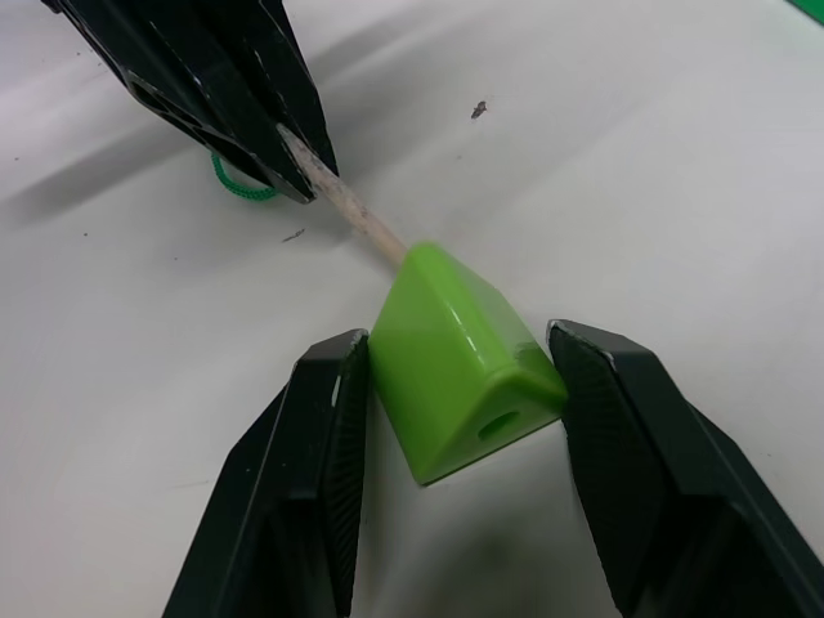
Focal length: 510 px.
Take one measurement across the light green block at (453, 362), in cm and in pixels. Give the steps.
Physical size ≈ 3.7 cm
Opposite edges: (403, 265), (499, 450)
Size in the image = sqrt((499 - 403)^2 + (450 - 265)^2) = 208 px
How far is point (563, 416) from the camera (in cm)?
9.1
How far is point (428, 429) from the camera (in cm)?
8.1
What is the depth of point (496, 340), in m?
0.075
